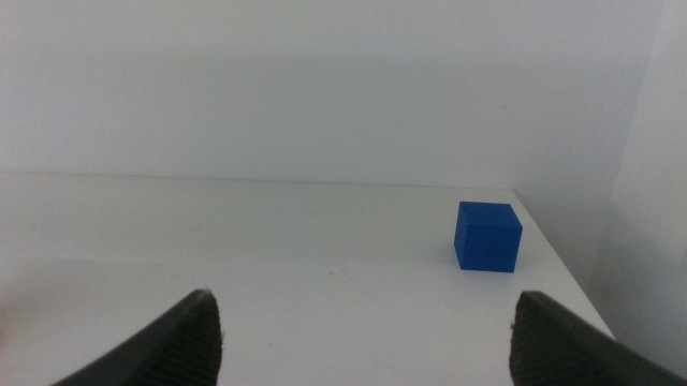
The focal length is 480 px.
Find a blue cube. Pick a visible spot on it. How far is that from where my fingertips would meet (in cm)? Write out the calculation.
Where the fingertips would meet: at (366, 326), depth ≈ 11.9 cm
Blue cube: at (488, 236), depth ≈ 46.7 cm
Forward = object depth − fingertip depth = 46.7 − 11.9 = 34.8 cm
Right of the fingertips ≈ 13.9 cm
Down from the fingertips ≈ 0.7 cm
Distance = √(forward² + right² + down²) = √(34.8² + 13.9² + 0.7²) = 37.5 cm
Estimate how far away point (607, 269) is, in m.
0.710
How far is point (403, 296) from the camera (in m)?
0.441
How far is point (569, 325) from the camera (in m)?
0.096
